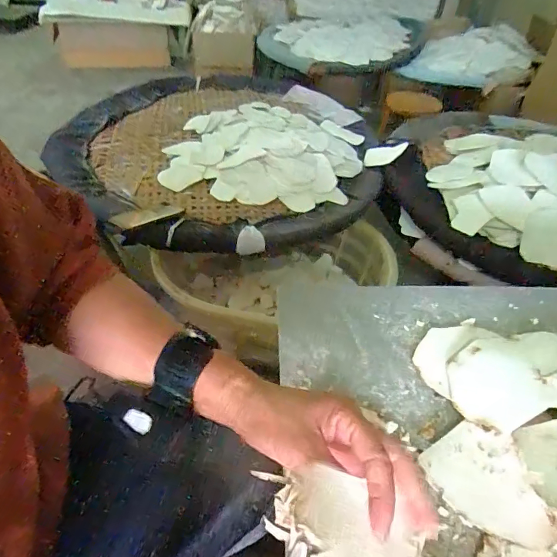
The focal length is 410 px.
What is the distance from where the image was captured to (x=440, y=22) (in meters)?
2.33

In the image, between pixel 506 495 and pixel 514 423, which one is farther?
pixel 514 423

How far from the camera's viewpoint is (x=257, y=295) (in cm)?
102.3

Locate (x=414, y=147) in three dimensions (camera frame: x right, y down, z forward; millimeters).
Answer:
(396, -382, 1202)

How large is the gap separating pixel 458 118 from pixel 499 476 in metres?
1.39

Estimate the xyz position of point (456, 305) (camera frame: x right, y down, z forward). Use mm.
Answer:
(224, 34, 519)

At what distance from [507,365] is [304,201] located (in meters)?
0.73

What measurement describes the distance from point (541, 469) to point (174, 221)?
2.769 feet

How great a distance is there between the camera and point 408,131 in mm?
1288

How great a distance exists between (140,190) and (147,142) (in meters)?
0.26

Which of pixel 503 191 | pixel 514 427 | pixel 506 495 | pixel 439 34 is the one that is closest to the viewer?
pixel 506 495

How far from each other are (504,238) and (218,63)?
7.554ft

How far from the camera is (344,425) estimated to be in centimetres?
27.5

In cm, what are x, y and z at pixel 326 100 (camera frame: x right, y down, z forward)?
(17.6, -64.5, 149.7)

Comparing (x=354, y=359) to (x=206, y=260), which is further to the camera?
(x=206, y=260)

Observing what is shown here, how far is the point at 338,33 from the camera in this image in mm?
2499

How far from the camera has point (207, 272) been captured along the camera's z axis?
39.38 inches

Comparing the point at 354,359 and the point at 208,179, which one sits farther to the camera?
the point at 208,179

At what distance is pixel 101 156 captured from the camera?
112.9 centimetres

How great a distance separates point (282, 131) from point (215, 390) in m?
1.03

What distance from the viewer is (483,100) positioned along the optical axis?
2129 millimetres

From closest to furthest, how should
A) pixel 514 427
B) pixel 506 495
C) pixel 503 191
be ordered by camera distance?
pixel 506 495, pixel 514 427, pixel 503 191

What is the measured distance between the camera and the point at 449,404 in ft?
1.38
